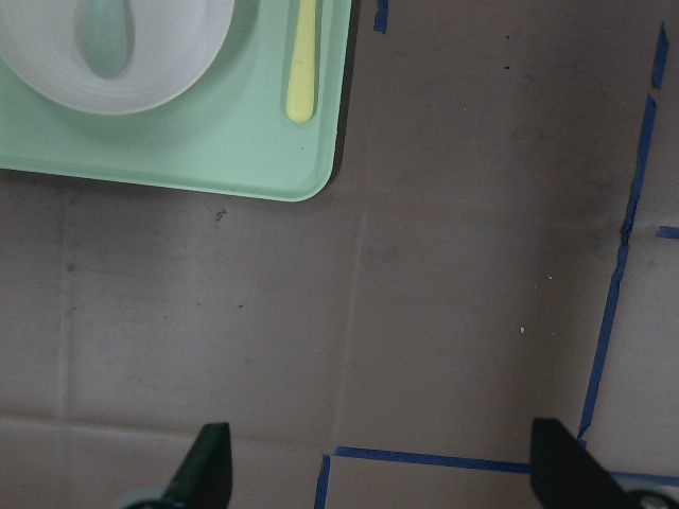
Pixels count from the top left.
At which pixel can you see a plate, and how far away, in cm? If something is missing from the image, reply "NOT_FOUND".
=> (181, 74), 40.3 cm
